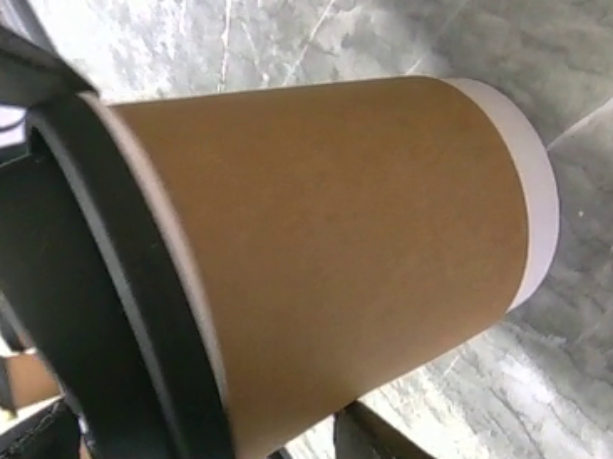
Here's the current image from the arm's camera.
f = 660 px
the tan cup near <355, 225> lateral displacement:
Right: 3 centimetres.
